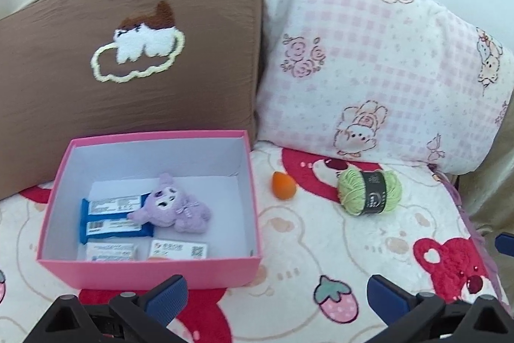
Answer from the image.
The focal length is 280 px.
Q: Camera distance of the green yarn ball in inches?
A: The distance between the lens and the green yarn ball is 17.9 inches.
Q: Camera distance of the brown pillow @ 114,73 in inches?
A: The distance between the lens and the brown pillow @ 114,73 is 13.4 inches.
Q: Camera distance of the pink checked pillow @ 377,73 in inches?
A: The distance between the lens and the pink checked pillow @ 377,73 is 17.3 inches.
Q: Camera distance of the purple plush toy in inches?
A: The distance between the lens and the purple plush toy is 15.7 inches.
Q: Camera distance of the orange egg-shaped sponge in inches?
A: The distance between the lens and the orange egg-shaped sponge is 18.7 inches.
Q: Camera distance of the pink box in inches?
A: The distance between the lens and the pink box is 12.1 inches.
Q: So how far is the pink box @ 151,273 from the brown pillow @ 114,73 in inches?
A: The real-world distance between the pink box and the brown pillow @ 114,73 is approximately 11.9 inches.
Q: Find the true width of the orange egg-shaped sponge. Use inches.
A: In reality, the orange egg-shaped sponge is 1.8 inches wide.
